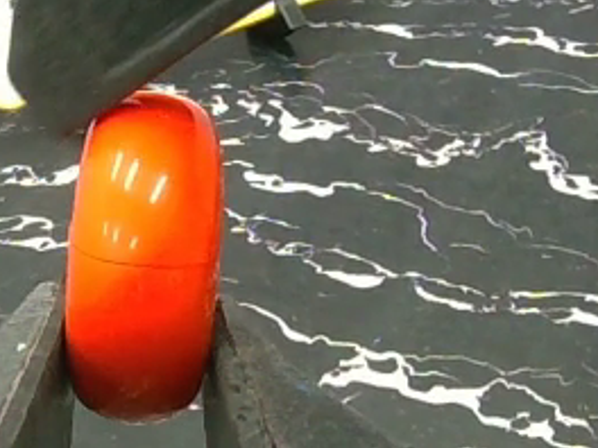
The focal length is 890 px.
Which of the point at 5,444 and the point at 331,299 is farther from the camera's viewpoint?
the point at 331,299

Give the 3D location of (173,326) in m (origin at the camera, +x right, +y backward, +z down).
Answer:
(-0.017, -0.116, 0.014)

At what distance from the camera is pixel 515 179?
1.562ft

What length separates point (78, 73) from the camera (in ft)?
0.375

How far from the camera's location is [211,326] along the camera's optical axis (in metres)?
0.124

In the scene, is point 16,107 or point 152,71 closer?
point 152,71

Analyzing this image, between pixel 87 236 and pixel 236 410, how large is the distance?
33 millimetres

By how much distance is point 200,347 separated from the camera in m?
0.122

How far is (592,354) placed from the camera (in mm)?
385

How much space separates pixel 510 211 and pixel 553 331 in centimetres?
8.1

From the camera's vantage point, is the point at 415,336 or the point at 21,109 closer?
the point at 415,336

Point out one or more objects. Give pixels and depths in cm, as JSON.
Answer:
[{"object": "red charging case", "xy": [143, 252], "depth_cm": 11.2}]

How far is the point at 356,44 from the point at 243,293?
24.2 cm

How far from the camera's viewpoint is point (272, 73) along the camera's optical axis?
584 mm

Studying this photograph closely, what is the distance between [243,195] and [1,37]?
0.198 meters

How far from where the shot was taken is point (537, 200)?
46.2 centimetres

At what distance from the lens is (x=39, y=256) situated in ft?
1.500

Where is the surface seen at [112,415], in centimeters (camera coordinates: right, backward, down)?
(-2.6, -12.3, 2.7)
